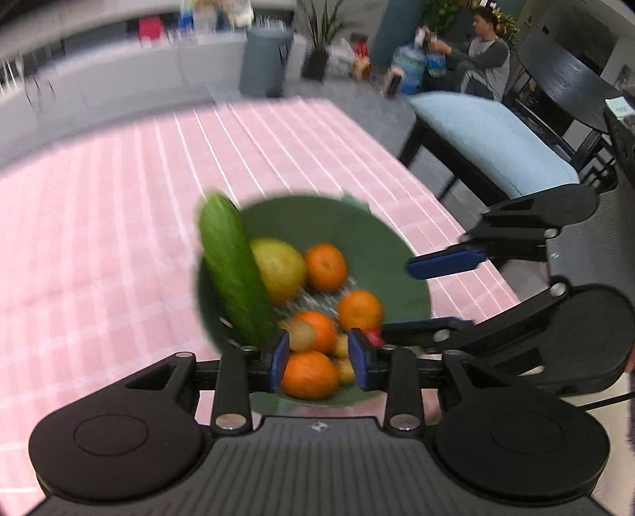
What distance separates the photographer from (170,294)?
10.66 inches

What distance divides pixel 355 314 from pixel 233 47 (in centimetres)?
163.8

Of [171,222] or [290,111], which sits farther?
[290,111]

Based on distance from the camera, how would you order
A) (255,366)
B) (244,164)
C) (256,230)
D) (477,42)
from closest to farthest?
(255,366), (256,230), (244,164), (477,42)

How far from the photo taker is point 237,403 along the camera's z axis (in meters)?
0.069

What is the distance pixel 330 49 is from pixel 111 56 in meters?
1.416

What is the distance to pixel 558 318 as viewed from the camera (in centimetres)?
8.9

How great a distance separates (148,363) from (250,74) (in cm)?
154.9

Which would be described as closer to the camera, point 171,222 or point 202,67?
point 171,222

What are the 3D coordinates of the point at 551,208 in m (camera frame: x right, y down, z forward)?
(0.126, -0.030, 0.122)

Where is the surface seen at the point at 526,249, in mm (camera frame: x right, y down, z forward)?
(105, -8, 123)

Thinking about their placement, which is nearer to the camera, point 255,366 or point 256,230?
point 255,366

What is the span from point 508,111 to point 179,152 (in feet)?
2.902

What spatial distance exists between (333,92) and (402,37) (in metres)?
0.999

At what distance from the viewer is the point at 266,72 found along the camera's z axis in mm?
1287

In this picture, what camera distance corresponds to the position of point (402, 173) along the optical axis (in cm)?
49.6

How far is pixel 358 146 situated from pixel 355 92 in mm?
1636

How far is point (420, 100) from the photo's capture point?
1.928ft

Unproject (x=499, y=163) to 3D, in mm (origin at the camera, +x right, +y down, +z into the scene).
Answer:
(357, -198, 481)

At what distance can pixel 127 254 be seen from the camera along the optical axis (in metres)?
0.282

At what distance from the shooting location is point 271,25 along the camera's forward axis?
123.3 centimetres

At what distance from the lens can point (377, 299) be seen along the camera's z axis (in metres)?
0.278

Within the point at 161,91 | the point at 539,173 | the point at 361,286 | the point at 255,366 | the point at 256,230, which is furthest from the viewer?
the point at 161,91
